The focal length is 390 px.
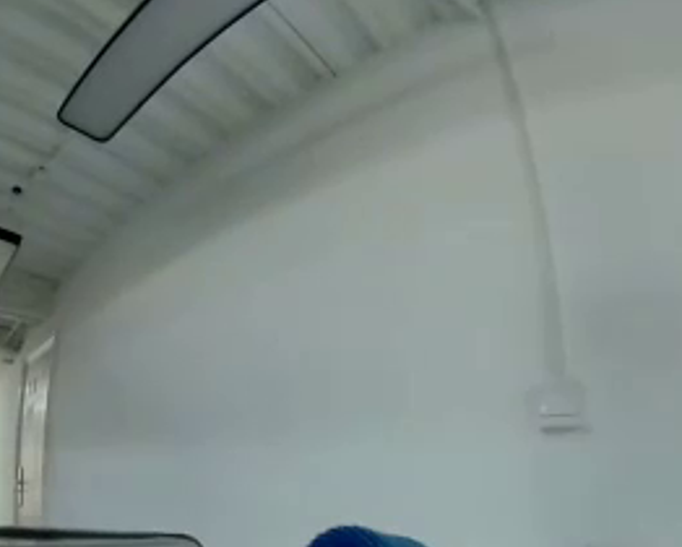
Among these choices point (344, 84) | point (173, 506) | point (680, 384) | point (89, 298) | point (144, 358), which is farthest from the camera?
point (89, 298)

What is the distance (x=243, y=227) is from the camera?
4.610 feet

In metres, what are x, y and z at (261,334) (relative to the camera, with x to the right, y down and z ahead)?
(-0.233, 0.170, 1.144)

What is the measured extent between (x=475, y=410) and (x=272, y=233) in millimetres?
853

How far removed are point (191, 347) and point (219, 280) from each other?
257 mm

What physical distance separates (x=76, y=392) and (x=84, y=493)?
1.986ft

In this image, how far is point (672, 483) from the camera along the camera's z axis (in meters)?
0.438

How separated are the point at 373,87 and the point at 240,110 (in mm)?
631

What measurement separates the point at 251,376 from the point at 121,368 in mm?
960

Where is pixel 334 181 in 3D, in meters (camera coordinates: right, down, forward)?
(-0.020, -0.271, 1.206)

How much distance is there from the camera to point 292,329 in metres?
1.073

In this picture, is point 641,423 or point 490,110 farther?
point 490,110

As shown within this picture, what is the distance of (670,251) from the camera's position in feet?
1.973

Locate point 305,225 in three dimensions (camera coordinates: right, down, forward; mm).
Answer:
(-102, -142, 1203)

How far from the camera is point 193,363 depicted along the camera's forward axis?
1.312m

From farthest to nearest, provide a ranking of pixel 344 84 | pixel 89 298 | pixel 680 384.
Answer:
pixel 89 298, pixel 344 84, pixel 680 384

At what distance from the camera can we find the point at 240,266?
1329 millimetres

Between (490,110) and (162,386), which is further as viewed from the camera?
(162,386)

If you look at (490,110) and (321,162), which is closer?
(490,110)

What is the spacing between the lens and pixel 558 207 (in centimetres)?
76.7

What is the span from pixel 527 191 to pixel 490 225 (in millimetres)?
108

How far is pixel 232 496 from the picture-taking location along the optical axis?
3.244 ft

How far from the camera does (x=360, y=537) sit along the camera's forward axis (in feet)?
0.258
